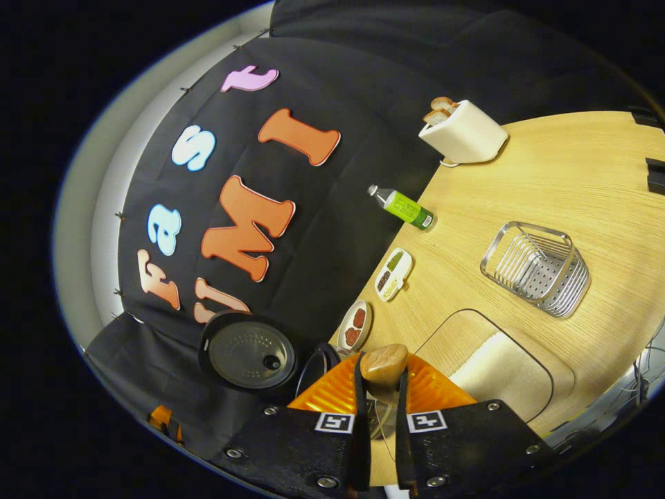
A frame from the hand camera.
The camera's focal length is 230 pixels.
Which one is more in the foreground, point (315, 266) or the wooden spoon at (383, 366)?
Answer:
The wooden spoon at (383, 366).
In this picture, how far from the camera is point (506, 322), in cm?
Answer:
22.4 cm.
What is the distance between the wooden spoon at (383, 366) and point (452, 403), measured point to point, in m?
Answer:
0.044 m.
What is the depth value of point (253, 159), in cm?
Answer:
75.5 cm.
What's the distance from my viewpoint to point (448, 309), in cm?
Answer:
37.2 cm.
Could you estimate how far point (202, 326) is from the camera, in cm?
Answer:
101.5 cm.
